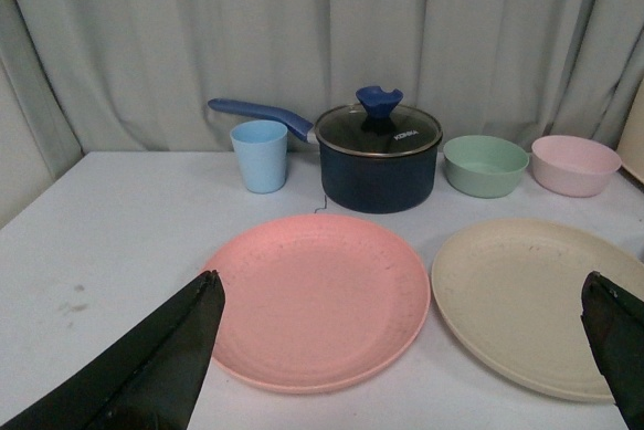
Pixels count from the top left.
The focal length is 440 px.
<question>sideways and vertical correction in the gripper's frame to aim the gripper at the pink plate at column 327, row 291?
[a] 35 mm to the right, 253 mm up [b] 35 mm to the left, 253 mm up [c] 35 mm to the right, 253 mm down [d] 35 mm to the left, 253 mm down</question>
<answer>[d]</answer>
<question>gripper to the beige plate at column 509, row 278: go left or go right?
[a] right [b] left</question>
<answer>[a]</answer>
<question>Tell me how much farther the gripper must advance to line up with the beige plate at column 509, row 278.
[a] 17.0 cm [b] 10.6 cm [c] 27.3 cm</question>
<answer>[c]</answer>
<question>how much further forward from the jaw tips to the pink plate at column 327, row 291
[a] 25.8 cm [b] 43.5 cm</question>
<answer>[a]</answer>
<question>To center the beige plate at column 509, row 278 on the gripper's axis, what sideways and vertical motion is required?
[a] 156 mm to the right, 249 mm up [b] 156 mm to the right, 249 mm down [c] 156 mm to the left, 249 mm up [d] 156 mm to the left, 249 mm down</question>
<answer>[b]</answer>
